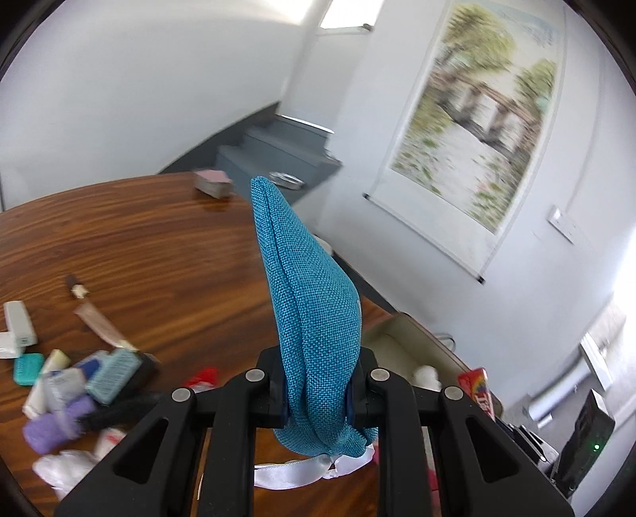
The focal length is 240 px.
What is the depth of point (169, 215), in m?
0.46
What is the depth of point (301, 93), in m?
1.65
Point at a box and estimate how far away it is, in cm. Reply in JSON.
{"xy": [402, 338], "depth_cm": 36.8}
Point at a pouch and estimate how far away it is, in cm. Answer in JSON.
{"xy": [314, 338], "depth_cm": 7.8}
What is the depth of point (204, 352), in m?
0.26
